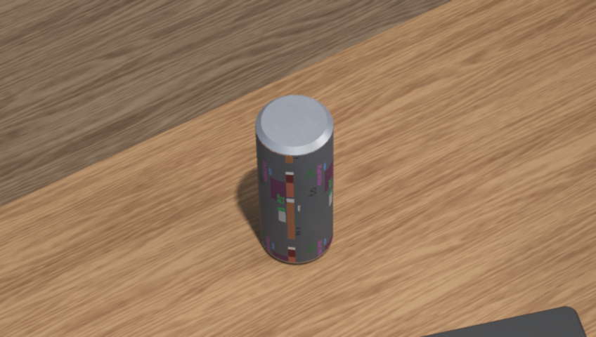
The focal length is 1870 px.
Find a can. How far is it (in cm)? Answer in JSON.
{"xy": [295, 177], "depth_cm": 127.3}
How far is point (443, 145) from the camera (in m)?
1.42
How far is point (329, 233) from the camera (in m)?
1.35
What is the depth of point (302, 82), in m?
1.46
